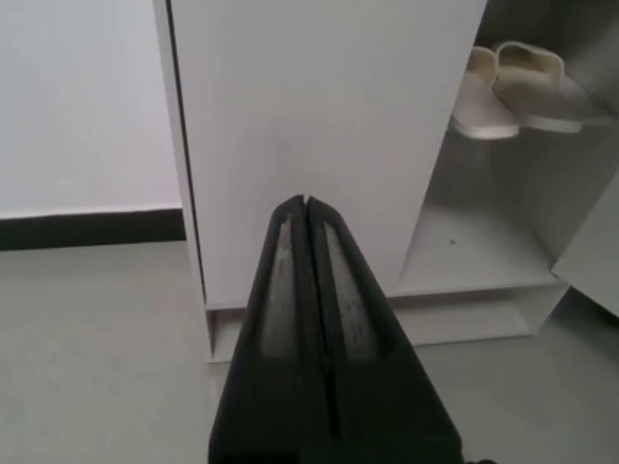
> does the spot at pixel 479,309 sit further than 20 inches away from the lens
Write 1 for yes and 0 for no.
1
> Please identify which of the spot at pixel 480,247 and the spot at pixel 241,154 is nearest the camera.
the spot at pixel 241,154
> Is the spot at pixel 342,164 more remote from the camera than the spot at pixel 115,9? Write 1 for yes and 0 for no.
0
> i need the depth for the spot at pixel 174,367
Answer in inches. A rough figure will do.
25 inches
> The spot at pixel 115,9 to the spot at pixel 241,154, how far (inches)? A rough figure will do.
12 inches
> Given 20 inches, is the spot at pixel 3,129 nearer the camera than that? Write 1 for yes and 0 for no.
0
